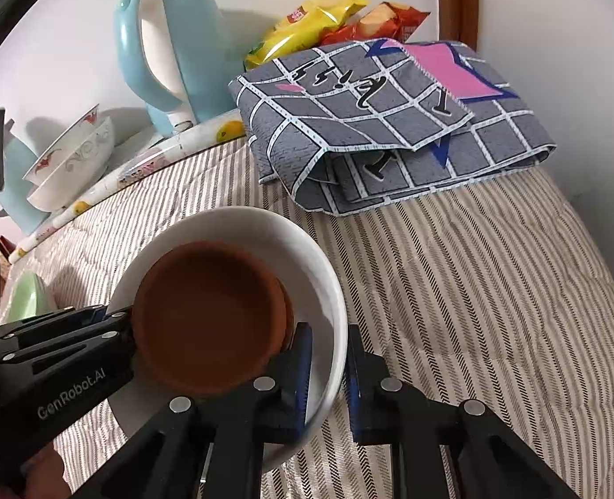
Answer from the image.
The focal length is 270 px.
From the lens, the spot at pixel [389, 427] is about 6 cm away.
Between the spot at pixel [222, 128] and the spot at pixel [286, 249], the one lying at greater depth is the spot at pixel [222, 128].
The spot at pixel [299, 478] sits 10 cm from the camera.
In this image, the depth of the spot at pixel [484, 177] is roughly 18 cm.
